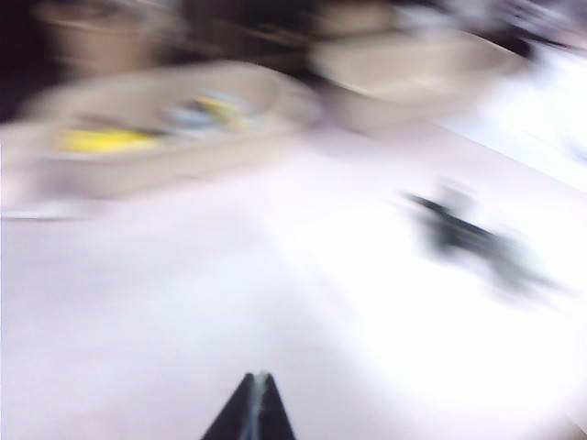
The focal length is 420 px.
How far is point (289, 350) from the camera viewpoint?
21.4cm

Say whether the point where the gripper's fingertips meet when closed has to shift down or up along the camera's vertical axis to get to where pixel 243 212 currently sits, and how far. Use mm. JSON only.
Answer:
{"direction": "up", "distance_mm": 44}

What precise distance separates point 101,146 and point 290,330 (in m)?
0.194

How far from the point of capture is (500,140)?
374 millimetres

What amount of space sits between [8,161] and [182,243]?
180 millimetres

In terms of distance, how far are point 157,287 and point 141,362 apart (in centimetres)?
4.8

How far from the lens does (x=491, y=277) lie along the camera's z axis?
253 millimetres

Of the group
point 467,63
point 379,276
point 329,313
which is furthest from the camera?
point 467,63

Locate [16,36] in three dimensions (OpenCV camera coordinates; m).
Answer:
(-0.214, -0.140, 0.313)

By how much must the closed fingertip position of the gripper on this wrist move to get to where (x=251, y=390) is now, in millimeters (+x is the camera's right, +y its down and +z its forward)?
(-1, -1, -5)

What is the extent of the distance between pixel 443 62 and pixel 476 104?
0.088 meters

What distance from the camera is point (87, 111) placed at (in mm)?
327

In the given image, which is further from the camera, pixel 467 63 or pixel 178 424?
pixel 467 63

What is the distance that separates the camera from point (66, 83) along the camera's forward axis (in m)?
0.377

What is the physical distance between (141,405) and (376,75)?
14.39 inches

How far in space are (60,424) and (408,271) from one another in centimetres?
19.5

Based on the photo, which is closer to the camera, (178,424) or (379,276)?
(178,424)

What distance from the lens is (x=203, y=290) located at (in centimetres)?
24.1

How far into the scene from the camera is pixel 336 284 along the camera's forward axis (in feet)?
0.809

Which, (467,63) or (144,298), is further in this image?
(467,63)

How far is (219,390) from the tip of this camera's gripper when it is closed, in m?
0.114

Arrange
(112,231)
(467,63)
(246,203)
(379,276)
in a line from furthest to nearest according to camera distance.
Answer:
(467,63)
(246,203)
(112,231)
(379,276)

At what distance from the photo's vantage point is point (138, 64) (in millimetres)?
342

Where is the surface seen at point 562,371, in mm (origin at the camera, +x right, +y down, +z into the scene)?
(131, 75, 208)

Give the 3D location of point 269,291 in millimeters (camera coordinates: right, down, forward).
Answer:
(-19, 41, 242)

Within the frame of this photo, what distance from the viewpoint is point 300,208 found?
0.976ft

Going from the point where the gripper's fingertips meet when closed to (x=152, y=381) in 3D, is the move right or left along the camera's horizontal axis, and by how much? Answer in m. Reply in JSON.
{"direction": "left", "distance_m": 0.062}
